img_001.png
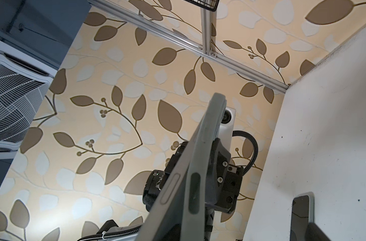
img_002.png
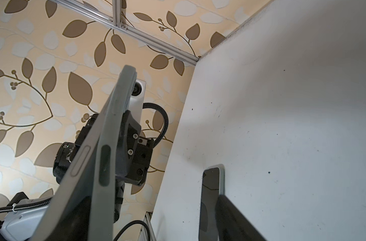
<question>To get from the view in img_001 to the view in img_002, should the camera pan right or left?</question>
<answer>Right.</answer>
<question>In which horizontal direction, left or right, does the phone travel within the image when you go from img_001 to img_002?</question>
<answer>Left.</answer>
